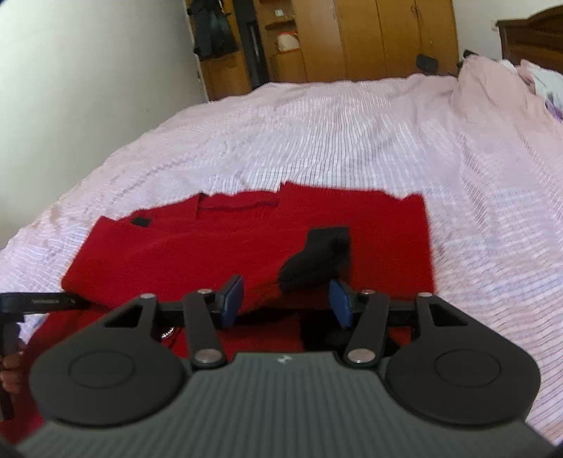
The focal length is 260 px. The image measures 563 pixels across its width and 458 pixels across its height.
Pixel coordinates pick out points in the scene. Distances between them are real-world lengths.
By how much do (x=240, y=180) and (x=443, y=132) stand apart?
0.40 meters

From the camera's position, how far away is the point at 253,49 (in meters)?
2.63

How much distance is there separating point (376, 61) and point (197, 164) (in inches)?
90.74

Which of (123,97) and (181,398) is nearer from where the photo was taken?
(181,398)

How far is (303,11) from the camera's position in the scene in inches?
76.94

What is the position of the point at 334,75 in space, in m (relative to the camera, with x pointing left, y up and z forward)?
(-0.470, 1.435, 2.264)

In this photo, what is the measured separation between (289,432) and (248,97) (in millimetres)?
1370

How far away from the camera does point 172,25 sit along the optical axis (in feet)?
7.70

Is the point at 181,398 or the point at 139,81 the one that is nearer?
the point at 181,398

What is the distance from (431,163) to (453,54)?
8.062 ft

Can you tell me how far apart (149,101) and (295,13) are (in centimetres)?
176.2

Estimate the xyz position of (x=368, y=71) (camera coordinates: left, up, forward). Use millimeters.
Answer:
(-780, 1438, 2134)

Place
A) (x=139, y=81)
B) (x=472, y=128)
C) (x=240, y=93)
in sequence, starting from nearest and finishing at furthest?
(x=472, y=128) → (x=139, y=81) → (x=240, y=93)

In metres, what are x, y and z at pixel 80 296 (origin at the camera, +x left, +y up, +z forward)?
(0.247, -0.090, 0.231)

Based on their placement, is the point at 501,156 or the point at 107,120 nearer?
the point at 501,156

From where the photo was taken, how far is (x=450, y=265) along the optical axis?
206mm

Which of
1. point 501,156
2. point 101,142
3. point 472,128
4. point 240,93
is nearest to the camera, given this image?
point 501,156

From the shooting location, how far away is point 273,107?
2.803 feet

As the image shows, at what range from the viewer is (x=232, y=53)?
2.58 metres

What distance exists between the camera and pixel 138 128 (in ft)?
7.23

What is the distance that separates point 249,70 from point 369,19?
4.960ft

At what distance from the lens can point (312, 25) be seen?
2.02 metres

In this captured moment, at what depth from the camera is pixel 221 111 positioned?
3.353 ft
